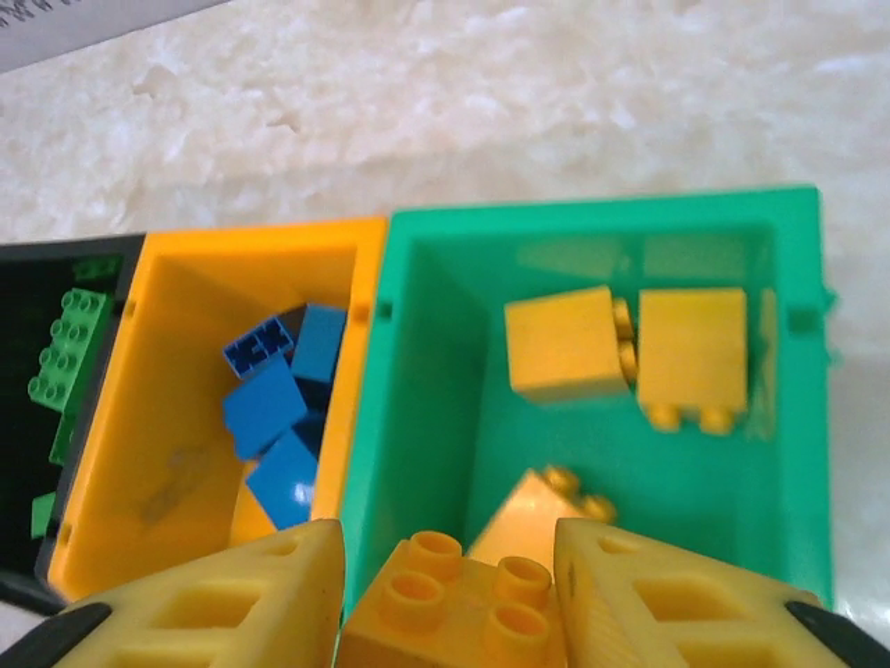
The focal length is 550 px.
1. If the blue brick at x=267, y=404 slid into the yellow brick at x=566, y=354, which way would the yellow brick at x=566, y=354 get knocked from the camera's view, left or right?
right
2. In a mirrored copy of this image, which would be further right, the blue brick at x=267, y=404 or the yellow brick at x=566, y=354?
the blue brick
